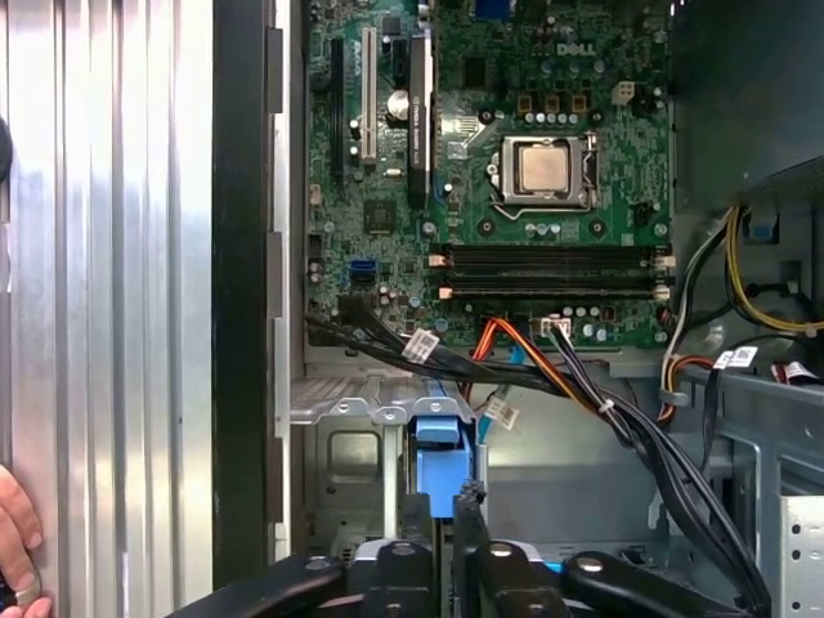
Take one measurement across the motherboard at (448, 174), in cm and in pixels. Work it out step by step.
True span: about 24.3 cm
Edges: (309, 174), (668, 174)
Span in pixels = 668 - 309 = 359 px
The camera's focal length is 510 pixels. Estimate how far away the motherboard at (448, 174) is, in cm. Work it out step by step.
Distance = focal length * true span / span in pixels = 510 * 24.3 / 359 = 34.5 cm
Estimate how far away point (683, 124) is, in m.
0.344
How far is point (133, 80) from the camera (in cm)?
35.3
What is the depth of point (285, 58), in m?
0.189
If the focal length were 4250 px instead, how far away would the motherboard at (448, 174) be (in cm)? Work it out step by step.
Distance = focal length * true span / span in pixels = 4250 * 24.3 / 359 = 287.7 cm
